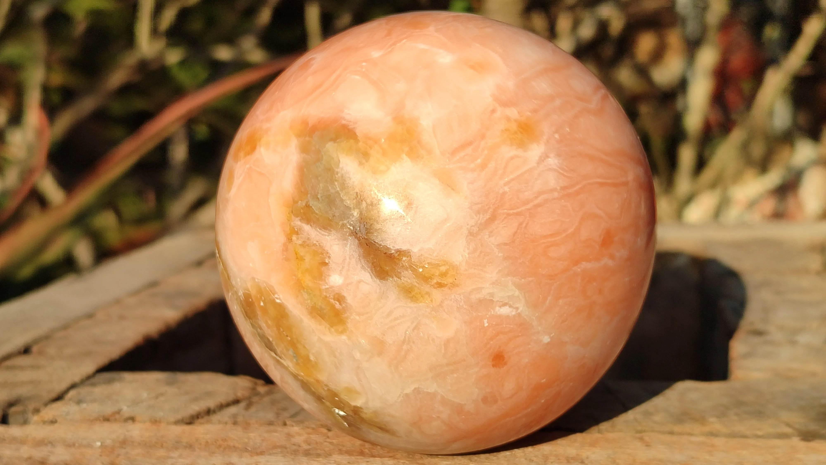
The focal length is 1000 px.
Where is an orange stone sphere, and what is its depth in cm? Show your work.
Position in the image: (437, 230)
Endpoints: (407, 448), (467, 16)
Span in the image = √((467 - 407)² + (448 - 16)²) = 436 px
True span ≈ 6.5 cm
Distance from the camera = focal length · true span / span in the image = 1000 · 6.5 / 436 = 14.9 cm
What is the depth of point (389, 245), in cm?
14.5
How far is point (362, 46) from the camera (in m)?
0.154
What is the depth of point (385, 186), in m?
0.145
